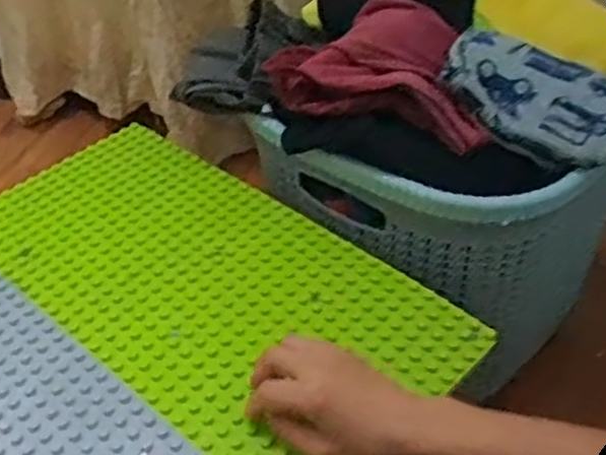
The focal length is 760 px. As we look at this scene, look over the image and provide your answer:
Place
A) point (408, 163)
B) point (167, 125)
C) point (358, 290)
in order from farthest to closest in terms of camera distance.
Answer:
point (167, 125)
point (408, 163)
point (358, 290)

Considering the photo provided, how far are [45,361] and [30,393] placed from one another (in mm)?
34

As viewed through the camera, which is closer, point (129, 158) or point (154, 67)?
point (129, 158)

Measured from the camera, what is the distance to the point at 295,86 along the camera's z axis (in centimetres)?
77.1

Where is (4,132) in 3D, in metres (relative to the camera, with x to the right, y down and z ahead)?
(-0.559, -0.178, 1.406)

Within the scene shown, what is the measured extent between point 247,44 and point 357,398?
506mm

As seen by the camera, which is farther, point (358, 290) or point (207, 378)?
point (358, 290)

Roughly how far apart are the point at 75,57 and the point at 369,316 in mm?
927

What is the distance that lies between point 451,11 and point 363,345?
0.450m

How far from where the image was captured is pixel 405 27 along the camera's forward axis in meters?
0.845

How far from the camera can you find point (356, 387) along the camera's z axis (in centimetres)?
53.6

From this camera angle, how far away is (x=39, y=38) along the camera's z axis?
1364 mm

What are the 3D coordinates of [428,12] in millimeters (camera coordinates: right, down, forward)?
(139, -237, 843)

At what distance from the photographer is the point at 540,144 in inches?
28.95

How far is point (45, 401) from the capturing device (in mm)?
606

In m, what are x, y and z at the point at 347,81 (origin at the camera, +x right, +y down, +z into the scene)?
(0.045, -0.147, 0.768)

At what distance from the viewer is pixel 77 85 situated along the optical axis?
1.452 m

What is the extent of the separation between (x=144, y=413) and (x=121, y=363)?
0.058 meters

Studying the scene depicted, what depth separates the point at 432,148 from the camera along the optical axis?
76.4 cm

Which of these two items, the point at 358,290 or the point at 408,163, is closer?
the point at 358,290

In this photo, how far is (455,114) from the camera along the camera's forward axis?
29.63 inches

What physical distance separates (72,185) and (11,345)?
0.226 metres

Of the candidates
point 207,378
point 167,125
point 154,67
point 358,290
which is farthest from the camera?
point 167,125
